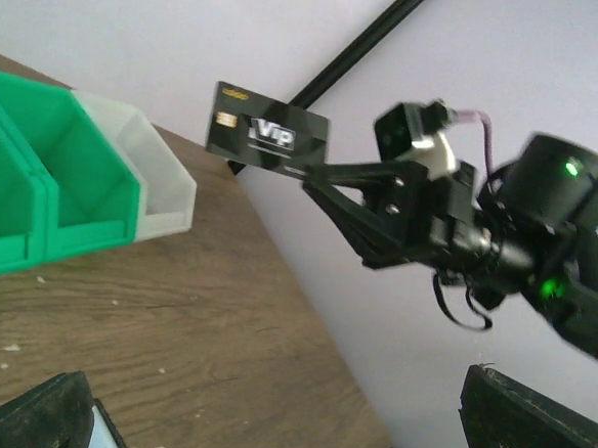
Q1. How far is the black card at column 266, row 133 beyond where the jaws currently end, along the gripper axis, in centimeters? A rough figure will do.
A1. 20 centimeters ahead.

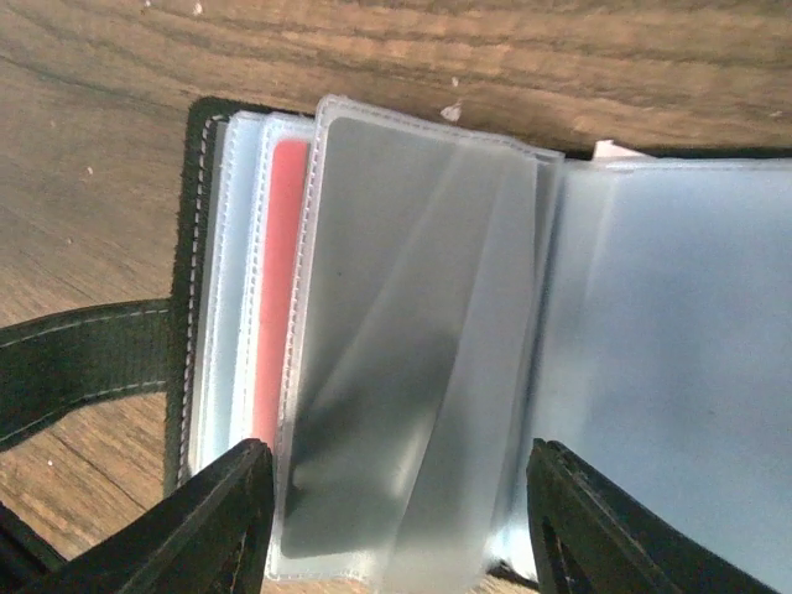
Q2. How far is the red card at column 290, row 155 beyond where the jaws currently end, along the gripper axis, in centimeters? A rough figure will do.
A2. 2 centimeters ahead.

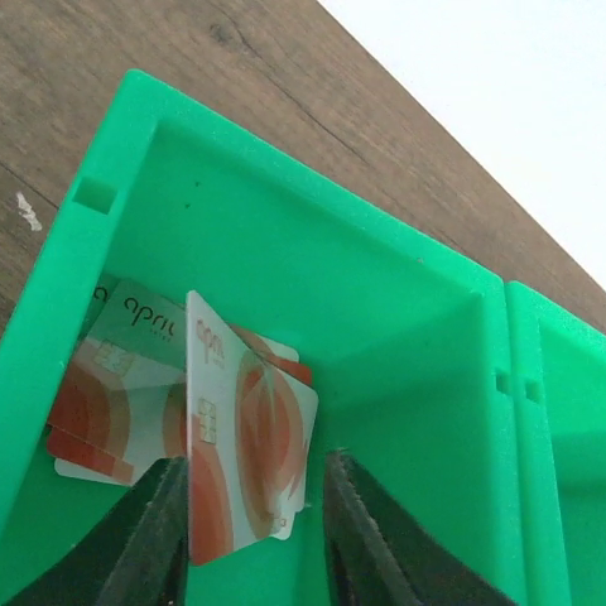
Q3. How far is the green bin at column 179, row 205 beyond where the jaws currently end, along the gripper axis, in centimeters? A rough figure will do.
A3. 6 centimeters ahead.

